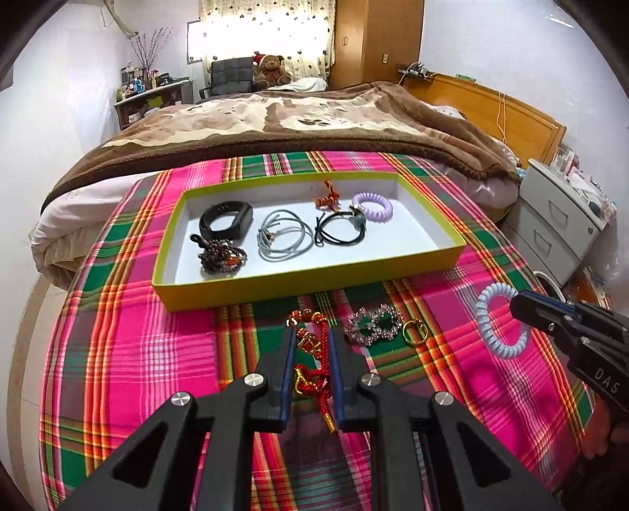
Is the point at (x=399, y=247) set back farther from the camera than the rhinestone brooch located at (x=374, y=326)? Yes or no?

Yes.

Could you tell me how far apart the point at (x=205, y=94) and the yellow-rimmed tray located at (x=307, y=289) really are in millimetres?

2515 mm.

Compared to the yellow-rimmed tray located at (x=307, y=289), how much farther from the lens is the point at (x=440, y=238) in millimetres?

48 mm.

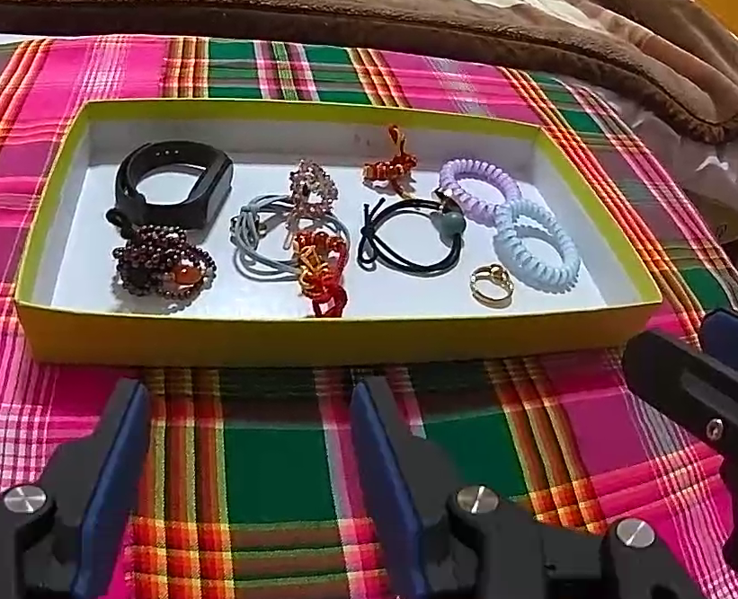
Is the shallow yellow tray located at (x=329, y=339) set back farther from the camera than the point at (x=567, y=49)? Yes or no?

No.

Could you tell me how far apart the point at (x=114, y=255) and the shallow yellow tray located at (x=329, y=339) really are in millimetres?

95 mm.

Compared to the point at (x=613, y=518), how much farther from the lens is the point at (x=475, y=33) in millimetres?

370 mm.

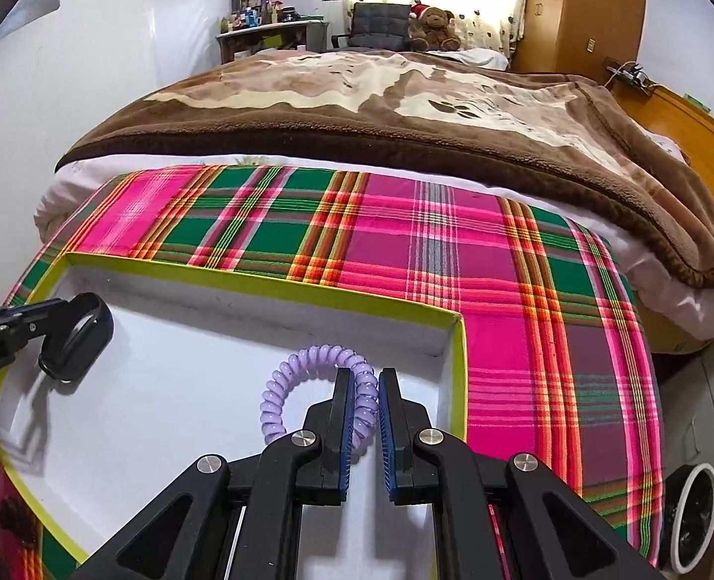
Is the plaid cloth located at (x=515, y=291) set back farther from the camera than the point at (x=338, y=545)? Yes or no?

Yes.

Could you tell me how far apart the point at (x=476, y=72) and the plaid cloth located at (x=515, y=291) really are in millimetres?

1508 mm.

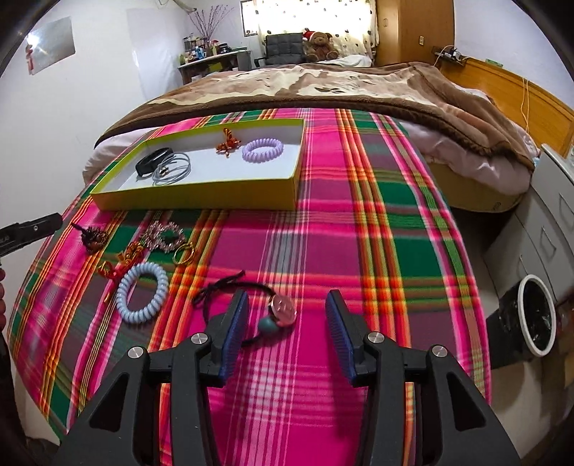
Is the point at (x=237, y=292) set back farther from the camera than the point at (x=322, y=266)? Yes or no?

No.

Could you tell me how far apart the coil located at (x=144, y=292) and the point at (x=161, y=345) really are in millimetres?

50 mm.

